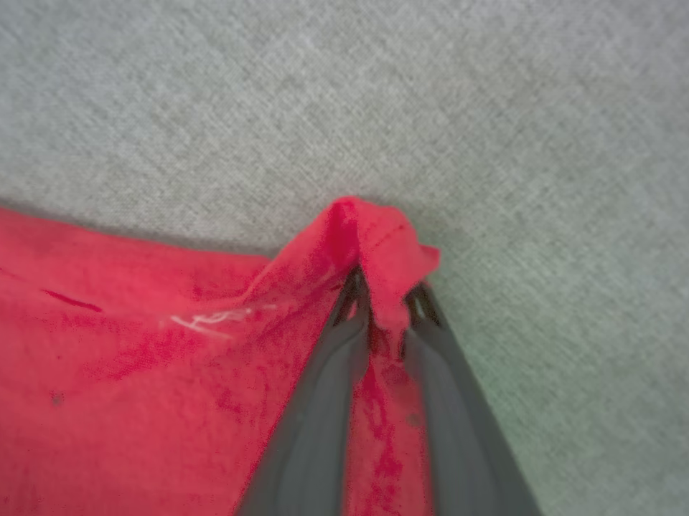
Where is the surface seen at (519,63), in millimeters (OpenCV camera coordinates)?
(39, -44, 74)

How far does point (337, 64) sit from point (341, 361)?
0.209 ft

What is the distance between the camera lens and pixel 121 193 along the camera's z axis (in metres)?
0.09

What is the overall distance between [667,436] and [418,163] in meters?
0.11

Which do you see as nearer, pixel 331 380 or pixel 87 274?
pixel 331 380

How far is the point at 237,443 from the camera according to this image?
100 millimetres

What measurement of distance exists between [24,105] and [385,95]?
8.5 centimetres

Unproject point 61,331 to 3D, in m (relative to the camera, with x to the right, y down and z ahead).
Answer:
(-0.073, 0.019, 0.096)

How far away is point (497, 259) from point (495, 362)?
28 mm

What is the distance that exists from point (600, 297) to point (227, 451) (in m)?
0.11

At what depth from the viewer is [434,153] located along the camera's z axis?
3.12 inches

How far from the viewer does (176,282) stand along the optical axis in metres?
0.09

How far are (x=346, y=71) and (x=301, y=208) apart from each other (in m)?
0.03

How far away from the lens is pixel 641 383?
3.51 inches

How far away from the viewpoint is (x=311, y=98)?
0.08 m

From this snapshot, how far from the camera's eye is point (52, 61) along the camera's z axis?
82 mm

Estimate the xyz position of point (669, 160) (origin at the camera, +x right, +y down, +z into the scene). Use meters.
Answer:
(0.080, -0.024, 0.076)

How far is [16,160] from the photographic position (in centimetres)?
8.9

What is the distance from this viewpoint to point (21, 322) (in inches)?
3.78

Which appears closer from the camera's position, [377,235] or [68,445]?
[377,235]

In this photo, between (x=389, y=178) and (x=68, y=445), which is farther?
(x=68, y=445)
